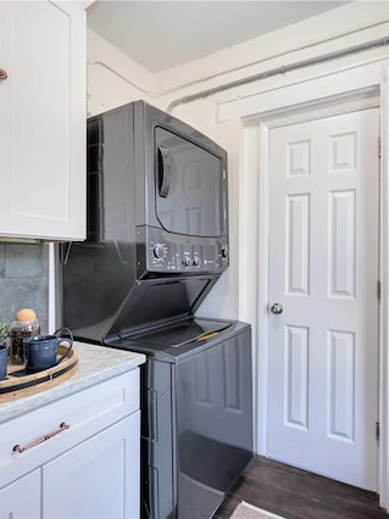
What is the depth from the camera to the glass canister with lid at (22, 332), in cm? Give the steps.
Edges: (33, 309), (11, 364)
Physical size across the line of sight ≈ 22.1 cm
Size in pixels = √((33 − 11)² + (364 − 309)²) = 59 px
Focal length ≈ 320 px
Depth = focal length × physical size ÷ size in pixels = 320 × 22.1 ÷ 59 = 119.9 cm
